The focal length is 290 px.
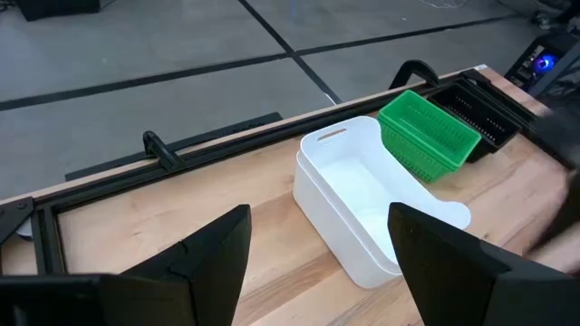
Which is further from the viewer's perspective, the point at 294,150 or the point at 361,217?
the point at 294,150

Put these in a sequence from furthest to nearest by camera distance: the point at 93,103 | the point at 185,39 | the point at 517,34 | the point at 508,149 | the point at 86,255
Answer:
the point at 517,34 > the point at 185,39 > the point at 93,103 > the point at 508,149 > the point at 86,255

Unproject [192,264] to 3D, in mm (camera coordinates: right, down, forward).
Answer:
(-21, 21, 62)

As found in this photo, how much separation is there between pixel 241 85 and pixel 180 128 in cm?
53.0

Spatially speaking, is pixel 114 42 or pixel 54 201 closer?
pixel 54 201

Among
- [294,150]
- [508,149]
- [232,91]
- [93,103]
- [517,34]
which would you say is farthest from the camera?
[517,34]

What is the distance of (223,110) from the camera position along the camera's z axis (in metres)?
1.750

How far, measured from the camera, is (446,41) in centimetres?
295.5

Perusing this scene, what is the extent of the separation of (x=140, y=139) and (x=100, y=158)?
20.9cm

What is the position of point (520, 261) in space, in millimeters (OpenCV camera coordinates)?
(49, 21, 63)

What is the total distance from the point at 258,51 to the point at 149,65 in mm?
774

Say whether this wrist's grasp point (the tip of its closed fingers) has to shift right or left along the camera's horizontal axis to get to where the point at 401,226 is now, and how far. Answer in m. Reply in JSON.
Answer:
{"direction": "right", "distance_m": 0.025}

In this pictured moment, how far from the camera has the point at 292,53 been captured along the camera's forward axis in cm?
226.4

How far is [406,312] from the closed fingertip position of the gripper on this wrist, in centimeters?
33.2

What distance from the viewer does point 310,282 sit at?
0.365 metres

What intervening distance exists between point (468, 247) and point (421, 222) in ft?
0.058

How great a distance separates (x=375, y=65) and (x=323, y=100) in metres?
0.729

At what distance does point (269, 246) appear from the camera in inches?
15.13

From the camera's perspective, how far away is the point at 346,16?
9.309ft

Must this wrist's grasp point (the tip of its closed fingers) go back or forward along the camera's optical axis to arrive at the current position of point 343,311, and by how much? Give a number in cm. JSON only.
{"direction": "forward", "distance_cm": 24.2}

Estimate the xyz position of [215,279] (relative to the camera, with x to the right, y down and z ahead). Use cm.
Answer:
(-1.9, 2.8, 7.2)

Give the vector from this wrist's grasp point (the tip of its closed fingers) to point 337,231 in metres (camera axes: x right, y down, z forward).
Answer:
(0.046, 0.062, 0.256)

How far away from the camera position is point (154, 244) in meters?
0.358

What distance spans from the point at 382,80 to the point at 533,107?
162.9cm

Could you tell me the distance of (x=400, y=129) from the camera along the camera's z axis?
48.7cm

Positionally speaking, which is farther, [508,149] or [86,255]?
[508,149]

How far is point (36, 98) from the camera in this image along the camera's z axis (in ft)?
5.073
